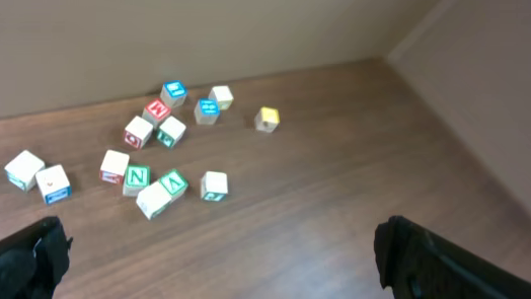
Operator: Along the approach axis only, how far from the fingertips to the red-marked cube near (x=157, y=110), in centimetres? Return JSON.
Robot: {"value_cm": 37.9}
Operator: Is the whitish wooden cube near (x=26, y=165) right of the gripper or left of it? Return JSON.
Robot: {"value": "left"}
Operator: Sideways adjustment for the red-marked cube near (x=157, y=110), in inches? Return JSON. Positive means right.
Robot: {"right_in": -4.1}
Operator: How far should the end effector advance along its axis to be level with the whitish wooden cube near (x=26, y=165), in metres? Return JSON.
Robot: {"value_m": 0.249}
